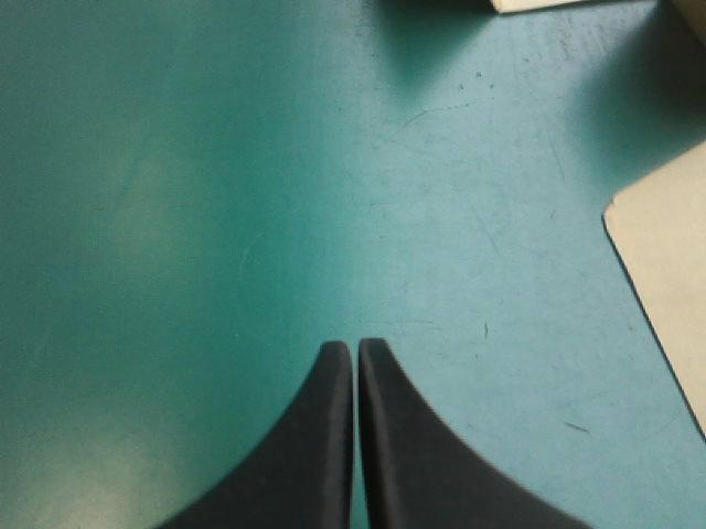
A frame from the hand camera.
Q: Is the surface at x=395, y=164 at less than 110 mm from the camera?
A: no
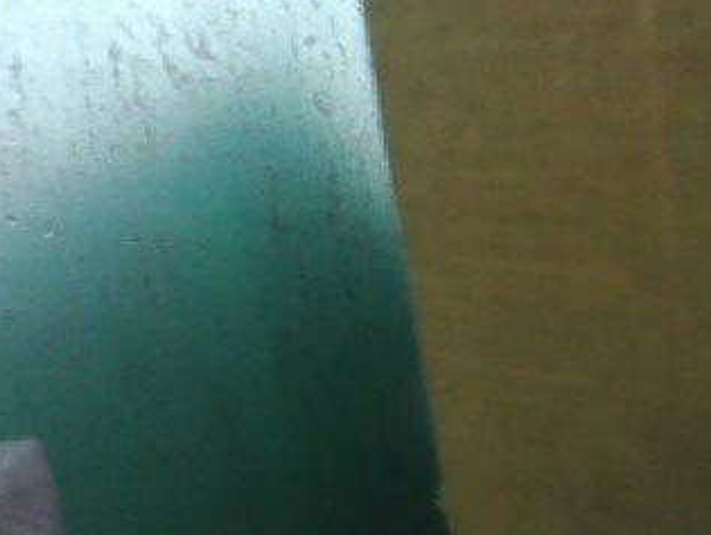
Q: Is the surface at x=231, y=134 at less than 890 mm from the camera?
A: yes
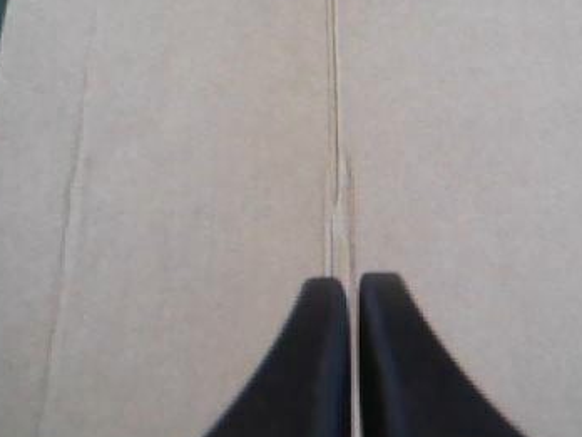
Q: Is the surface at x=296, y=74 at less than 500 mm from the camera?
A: yes
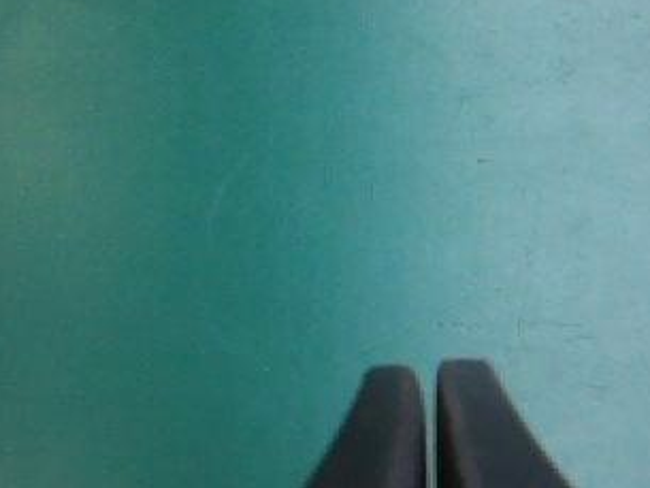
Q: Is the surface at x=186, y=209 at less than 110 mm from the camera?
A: no
